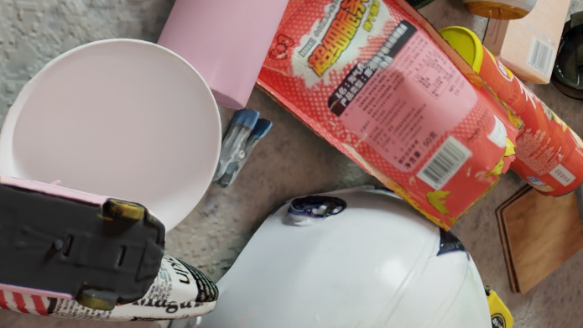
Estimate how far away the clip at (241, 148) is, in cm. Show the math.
Opposite edges: (259, 113), (213, 179)
Physical size ≈ 5.5 cm
Size in the image = √((259 - 213)² + (179 - 113)²) = 80 px
Focal length ≈ 770 px
Depth = focal length × physical size / size in the image = 770 × 5.5 / 80 = 52.9 cm
